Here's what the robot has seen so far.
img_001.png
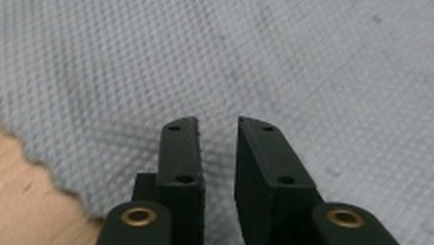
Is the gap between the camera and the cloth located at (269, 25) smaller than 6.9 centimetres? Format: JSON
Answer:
{"result": false}
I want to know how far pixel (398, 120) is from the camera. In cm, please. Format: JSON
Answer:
{"result_cm": 13}
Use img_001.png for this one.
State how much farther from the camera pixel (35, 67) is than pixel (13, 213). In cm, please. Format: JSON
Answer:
{"result_cm": 2}
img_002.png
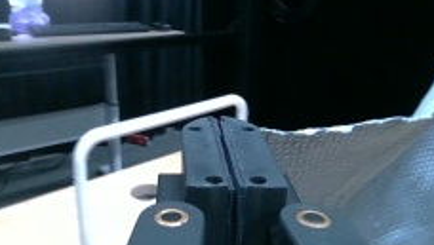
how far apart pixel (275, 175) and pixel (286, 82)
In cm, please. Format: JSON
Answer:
{"result_cm": 166}
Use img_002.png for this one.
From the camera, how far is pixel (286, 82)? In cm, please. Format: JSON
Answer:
{"result_cm": 172}
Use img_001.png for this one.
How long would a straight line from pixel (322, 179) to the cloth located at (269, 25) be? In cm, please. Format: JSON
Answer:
{"result_cm": 7}
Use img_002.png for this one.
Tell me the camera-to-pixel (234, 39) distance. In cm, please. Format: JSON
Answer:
{"result_cm": 160}
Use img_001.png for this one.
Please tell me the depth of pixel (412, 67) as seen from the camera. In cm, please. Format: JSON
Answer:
{"result_cm": 16}
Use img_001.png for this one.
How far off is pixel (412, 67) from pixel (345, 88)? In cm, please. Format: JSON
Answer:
{"result_cm": 3}
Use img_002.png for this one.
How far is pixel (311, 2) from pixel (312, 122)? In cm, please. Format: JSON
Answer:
{"result_cm": 45}
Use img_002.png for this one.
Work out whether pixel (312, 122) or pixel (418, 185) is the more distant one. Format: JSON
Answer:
{"result": "pixel (312, 122)"}
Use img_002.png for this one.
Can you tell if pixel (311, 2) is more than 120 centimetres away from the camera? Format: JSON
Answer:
{"result": true}
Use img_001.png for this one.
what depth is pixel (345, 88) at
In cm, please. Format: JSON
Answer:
{"result_cm": 14}
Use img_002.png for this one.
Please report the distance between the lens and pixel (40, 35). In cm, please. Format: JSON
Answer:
{"result_cm": 138}
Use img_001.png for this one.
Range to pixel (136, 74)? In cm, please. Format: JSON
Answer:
{"result_cm": 14}
